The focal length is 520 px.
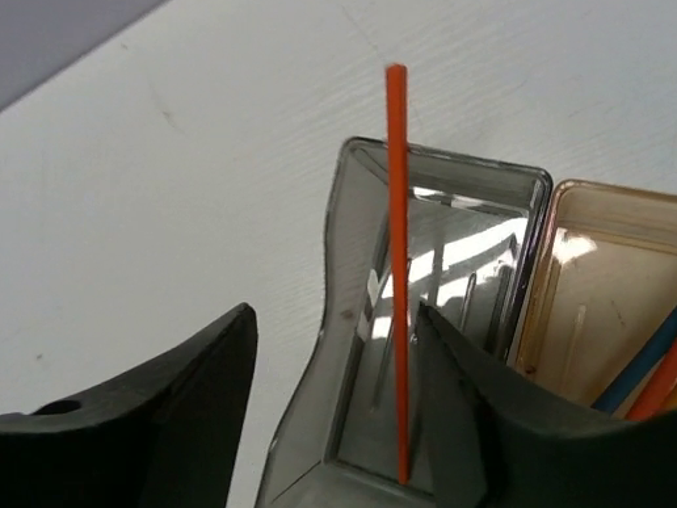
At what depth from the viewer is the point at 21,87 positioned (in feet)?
1.151

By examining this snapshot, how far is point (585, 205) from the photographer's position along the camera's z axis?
19.5 centimetres

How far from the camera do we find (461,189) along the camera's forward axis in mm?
235

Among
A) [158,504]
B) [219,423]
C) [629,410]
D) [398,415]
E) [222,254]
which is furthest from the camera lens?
[222,254]

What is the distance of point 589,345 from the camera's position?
227 millimetres

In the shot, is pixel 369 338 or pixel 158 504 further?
pixel 369 338

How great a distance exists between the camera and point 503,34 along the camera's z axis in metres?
0.250

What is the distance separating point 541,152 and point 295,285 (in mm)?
140

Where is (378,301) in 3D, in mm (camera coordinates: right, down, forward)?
(20, 24, 261)

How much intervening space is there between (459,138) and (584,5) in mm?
83

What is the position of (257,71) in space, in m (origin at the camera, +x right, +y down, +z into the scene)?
(-0.046, -0.103, 0.294)

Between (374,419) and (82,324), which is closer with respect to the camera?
(374,419)

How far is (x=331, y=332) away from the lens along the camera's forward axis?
228mm

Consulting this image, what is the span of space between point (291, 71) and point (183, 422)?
0.774ft

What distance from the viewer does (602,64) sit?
23.3 cm

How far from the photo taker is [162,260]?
30.7cm

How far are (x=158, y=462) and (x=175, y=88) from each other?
0.276 m

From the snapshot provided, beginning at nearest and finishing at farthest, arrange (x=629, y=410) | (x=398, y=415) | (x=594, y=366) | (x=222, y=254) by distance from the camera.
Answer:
(x=629, y=410) < (x=594, y=366) < (x=398, y=415) < (x=222, y=254)

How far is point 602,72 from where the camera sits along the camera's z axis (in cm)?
23.3

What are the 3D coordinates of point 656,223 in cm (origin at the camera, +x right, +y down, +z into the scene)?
(12.3, -1.2, 19.3)

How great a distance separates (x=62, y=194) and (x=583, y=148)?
0.309m

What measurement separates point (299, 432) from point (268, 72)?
194mm

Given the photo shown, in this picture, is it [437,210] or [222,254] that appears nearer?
[437,210]
